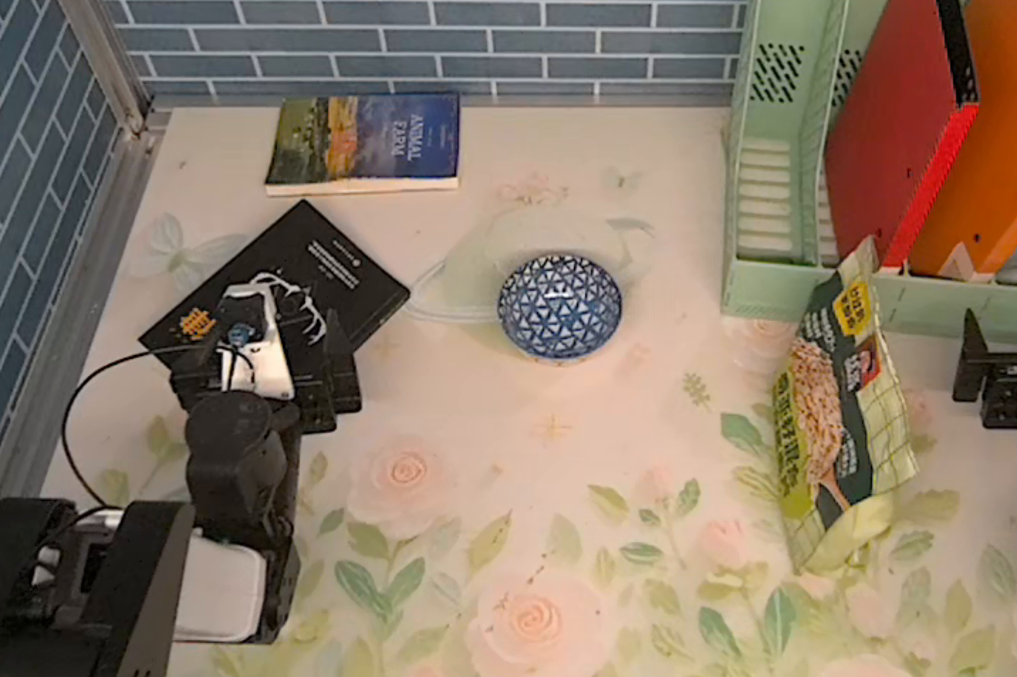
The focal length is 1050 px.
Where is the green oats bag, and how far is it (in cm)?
(844, 459), 81.0 cm
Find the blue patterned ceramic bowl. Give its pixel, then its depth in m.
(558, 307), 1.035 m
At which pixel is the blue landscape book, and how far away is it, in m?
(325, 144), 1.179 m
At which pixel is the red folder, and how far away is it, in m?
(911, 91), 0.813 m
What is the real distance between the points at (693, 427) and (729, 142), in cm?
38.2
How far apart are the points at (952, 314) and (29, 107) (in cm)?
93.9
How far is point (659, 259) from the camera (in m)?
1.10
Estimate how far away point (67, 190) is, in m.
1.14
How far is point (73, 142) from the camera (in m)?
1.14
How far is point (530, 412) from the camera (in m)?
0.97
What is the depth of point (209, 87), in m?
1.26
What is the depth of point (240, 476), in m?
0.68
